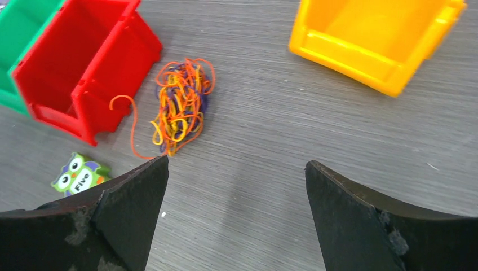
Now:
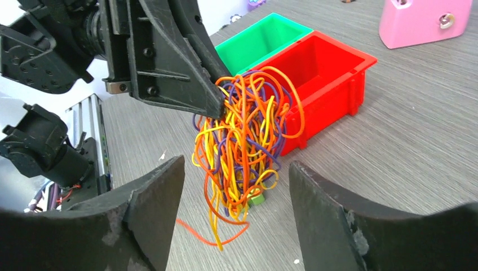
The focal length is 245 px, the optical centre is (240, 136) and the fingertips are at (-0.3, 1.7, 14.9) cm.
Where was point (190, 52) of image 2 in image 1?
out of view
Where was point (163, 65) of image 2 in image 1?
out of view
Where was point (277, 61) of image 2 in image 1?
[48, 36]
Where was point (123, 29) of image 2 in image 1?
out of view
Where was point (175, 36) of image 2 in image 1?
out of view
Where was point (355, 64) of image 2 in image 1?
[122, 10]
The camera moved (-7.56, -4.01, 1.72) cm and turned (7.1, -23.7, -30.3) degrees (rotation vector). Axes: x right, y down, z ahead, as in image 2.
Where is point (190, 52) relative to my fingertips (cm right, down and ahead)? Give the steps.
Match in image 1: out of view, so can't triangulate
Depth by eye ≈ 16.9 cm
Right of the camera = (x - centre x) · depth / focal length = (190 - 240) · 16.9 / 245 = -3.4 cm
Down from the camera = (y - centre y) · depth / focal length = (52 - 136) · 16.9 / 245 = -5.8 cm
Offset = (right, down, depth) - fingertips = (-3.4, -5.8, 16.9) - (-0.3, 1.7, 14.9) = (-3.1, -7.5, 2.0) cm
Between the fingers? no
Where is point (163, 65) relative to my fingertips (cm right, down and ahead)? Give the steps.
Match in image 1: out of view, so can't triangulate
Depth by eye ≈ 18.6 cm
Right of the camera = (x - centre x) · depth / focal length = (163 - 240) · 18.6 / 245 = -5.8 cm
Down from the camera = (y - centre y) · depth / focal length = (65 - 136) · 18.6 / 245 = -5.4 cm
Offset = (right, down, depth) - fingertips = (-5.8, -5.4, 18.6) - (-0.3, 1.7, 14.9) = (-5.5, -7.1, 3.7) cm
Between the fingers? no
